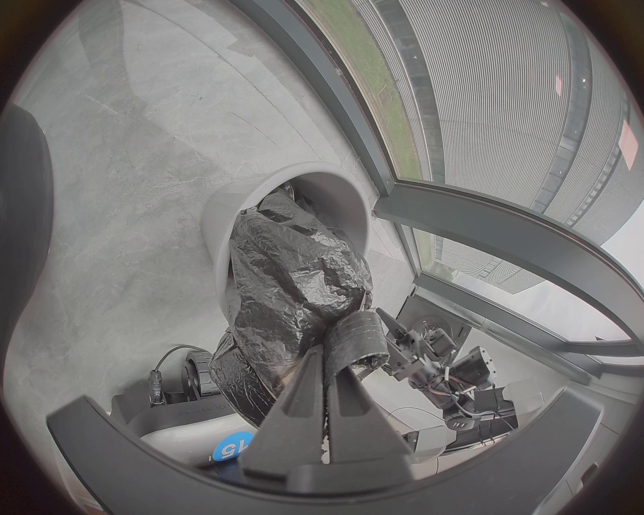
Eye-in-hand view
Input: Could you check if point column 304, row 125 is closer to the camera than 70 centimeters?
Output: yes
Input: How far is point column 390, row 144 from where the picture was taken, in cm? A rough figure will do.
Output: 49 centimeters
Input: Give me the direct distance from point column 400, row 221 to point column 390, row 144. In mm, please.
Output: 288 millimeters
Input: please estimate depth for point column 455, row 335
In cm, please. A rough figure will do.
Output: 142 centimeters
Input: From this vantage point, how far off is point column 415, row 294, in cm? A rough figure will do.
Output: 182 centimeters
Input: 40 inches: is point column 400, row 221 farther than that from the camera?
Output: no
